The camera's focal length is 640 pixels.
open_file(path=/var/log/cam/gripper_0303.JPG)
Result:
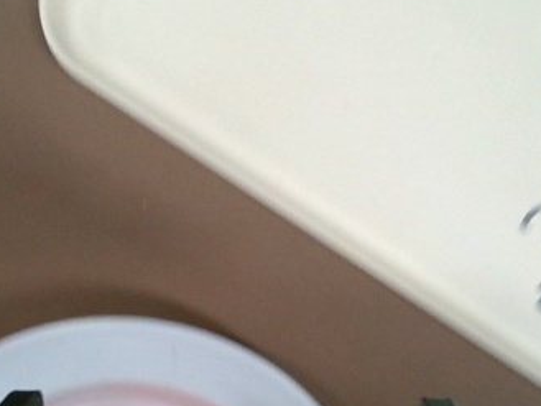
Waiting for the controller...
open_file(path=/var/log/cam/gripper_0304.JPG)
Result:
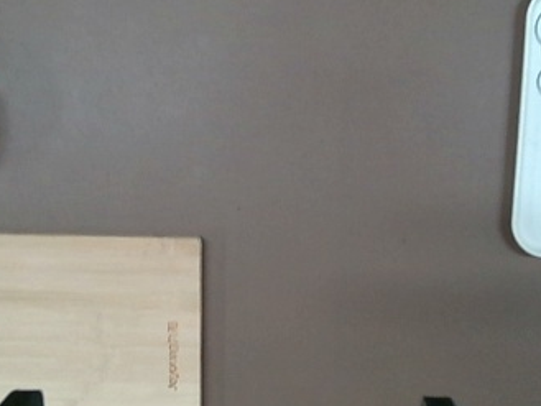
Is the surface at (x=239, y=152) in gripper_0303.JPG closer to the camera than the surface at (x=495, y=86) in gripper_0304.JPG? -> yes
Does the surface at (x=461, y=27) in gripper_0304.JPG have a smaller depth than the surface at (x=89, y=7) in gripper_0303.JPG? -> no
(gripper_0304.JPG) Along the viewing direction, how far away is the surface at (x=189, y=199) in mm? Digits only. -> 636
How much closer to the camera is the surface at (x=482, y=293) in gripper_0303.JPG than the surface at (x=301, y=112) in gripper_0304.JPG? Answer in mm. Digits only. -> 334
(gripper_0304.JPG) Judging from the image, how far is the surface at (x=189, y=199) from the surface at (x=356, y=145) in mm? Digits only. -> 173
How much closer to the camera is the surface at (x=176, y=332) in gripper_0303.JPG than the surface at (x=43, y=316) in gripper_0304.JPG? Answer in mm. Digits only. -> 370
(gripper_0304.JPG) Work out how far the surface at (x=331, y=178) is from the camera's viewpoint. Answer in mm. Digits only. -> 631
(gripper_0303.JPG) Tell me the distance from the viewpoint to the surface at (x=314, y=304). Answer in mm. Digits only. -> 294
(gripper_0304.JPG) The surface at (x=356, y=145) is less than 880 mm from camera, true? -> yes
